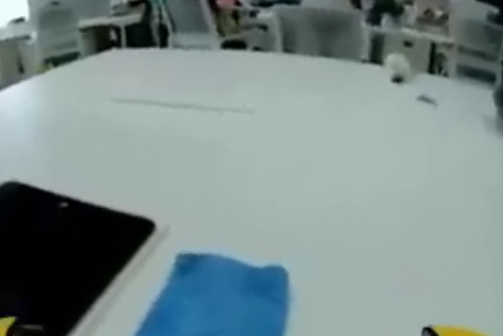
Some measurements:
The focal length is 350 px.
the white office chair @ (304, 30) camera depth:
165.7 centimetres
